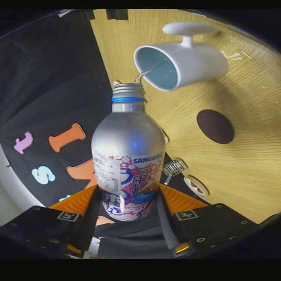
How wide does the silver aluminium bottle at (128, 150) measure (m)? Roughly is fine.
0.06 metres
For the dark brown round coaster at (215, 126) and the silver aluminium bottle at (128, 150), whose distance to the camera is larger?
The dark brown round coaster is the more distant one.
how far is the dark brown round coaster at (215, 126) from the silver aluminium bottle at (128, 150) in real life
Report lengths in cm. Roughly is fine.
About 18 centimetres apart.
